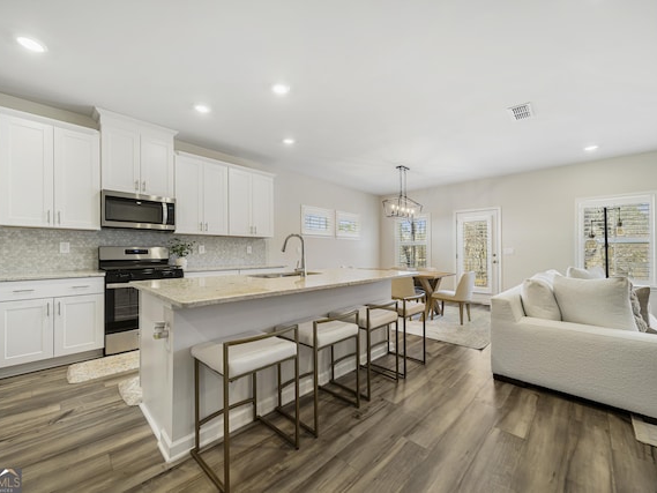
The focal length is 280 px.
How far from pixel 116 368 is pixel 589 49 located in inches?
190

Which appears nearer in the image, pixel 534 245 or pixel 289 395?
pixel 289 395

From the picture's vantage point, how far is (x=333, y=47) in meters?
2.13

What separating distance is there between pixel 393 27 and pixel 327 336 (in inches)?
84.8

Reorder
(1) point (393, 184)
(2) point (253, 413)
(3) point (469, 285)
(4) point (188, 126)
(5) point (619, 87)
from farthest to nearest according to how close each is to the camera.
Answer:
(1) point (393, 184) > (3) point (469, 285) > (4) point (188, 126) > (5) point (619, 87) > (2) point (253, 413)

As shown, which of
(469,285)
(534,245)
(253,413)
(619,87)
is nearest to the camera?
(253,413)

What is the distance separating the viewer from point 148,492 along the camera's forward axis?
4.28 ft

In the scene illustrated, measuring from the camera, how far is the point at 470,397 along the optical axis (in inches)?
89.1

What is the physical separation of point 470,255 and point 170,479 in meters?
6.24

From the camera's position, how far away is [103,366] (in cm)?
267

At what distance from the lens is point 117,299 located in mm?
2919

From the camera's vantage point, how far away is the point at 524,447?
1.70 meters

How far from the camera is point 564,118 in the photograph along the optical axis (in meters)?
3.31

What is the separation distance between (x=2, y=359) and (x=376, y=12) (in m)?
4.10

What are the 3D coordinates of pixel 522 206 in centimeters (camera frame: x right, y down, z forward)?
(370, -78, 554)

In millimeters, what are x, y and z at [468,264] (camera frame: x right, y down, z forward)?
(3008, 400, 6210)

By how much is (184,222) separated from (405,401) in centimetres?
328

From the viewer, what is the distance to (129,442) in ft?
5.41

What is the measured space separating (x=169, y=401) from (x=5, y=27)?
273cm

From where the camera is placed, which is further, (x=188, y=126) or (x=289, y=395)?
(x=188, y=126)

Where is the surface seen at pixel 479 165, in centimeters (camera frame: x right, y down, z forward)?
(266, -143, 508)

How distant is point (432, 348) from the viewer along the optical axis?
337 centimetres

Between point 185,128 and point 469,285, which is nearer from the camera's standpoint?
point 185,128
